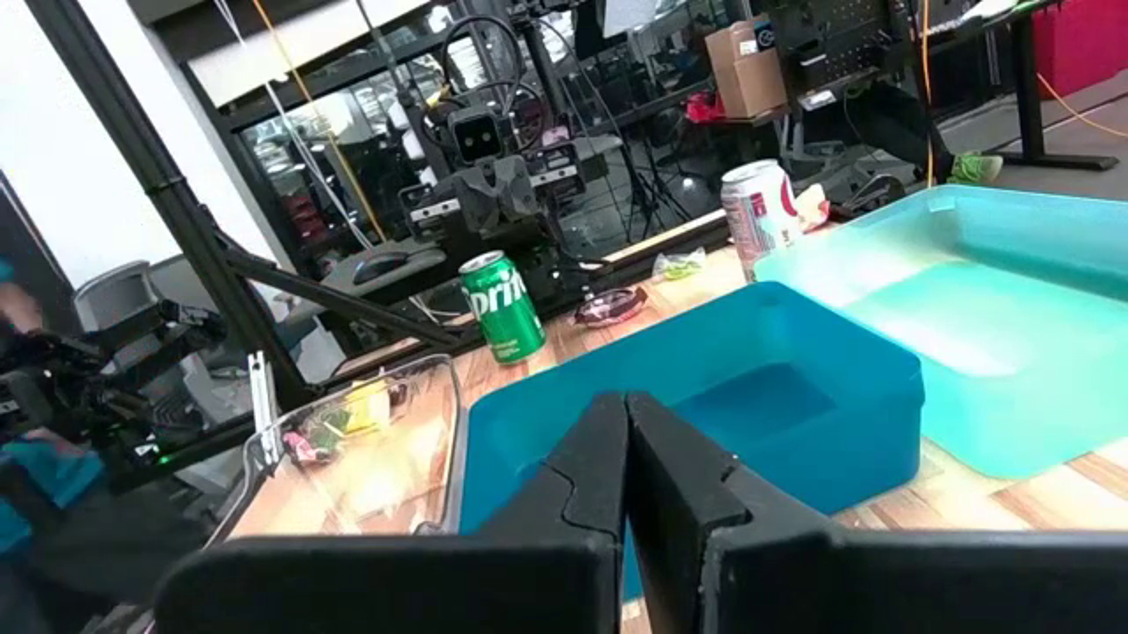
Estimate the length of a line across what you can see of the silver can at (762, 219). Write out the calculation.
Physical span ≈ 6.5 cm
Endpoints: (729, 229), (795, 210)
Apparent span = sqrt((795 - 729)^2 + (229 - 210)^2) = 69 px
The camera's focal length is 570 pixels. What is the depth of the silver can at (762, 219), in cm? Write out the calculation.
Depth = focal length * physical span / apparent span = 570 * 6.5 / 69 = 53.7 cm
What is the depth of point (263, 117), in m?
3.537
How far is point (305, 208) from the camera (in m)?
3.701
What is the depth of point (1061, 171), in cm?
271.0
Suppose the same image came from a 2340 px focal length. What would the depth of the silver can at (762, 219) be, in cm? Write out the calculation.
Depth = focal length * physical span / apparent span = 2340 * 6.5 / 69 = 220.4 cm
